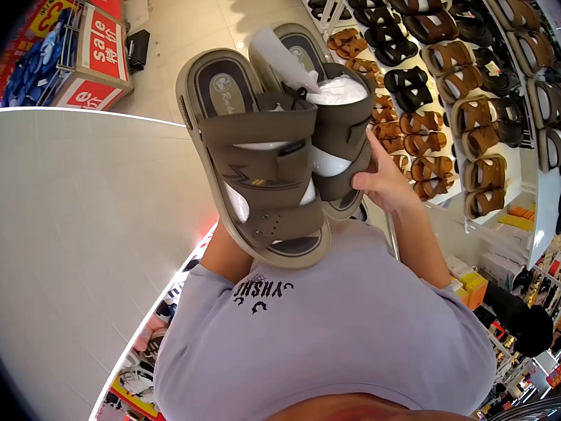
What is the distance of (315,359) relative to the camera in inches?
6.06

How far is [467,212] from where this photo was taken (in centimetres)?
53.8

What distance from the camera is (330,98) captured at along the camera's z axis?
0.560 ft

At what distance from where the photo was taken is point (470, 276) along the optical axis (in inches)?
50.95

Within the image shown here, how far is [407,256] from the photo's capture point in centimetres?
31.6

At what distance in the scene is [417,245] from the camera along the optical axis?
0.967ft

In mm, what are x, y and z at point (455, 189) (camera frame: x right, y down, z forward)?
(899, -104, 840)

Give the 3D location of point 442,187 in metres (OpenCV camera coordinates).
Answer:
(0.747, -0.103, 0.794)

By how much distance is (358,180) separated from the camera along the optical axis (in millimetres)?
235

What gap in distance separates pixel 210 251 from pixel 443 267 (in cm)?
39.5

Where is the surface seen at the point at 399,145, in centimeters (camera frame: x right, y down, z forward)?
(79.8, -44.2, 126.0)

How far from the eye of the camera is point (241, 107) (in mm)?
191

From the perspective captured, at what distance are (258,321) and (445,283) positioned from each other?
329 millimetres

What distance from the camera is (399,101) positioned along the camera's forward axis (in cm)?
73.3

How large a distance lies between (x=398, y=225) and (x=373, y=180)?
0.115 metres

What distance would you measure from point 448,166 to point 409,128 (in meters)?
0.280
